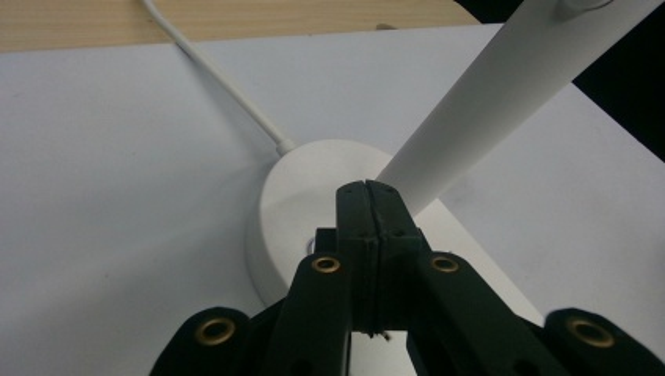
- nearer item, the spot at x=632, y=306 vs the spot at x=614, y=146: The spot at x=632, y=306
- real distance the spot at x=614, y=146 to the spot at x=546, y=154: 15 centimeters
- the spot at x=91, y=169-the spot at x=207, y=166 closer to camera: The spot at x=91, y=169
- distance from camera to the spot at x=154, y=348: 12 centimeters
